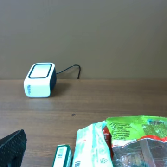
I want to know the distance between the gripper fingertips and the small green box at (63, 156). 194 millimeters
Could you estimate how far the green snack bag at (146, 139) is from the camera? 275 millimeters
How far ahead along the tool axis is the white barcode scanner at (40, 80) from the TCP? 379 millimeters
Vertical misalignment, gripper frame, to the green snack bag at (146, 139): how much and which way? down: 138 millimeters
